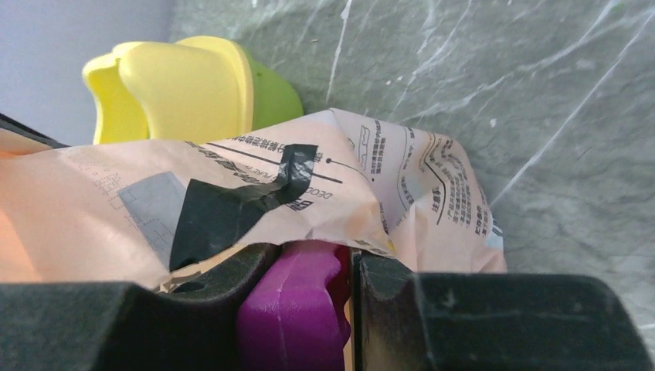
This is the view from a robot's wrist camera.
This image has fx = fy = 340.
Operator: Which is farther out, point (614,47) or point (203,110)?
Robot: point (203,110)
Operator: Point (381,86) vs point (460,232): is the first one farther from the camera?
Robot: Yes
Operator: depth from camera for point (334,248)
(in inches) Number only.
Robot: 4.6
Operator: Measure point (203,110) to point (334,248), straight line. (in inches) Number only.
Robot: 7.2
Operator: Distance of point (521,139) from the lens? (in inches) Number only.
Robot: 7.9
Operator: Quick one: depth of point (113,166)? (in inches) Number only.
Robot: 5.6
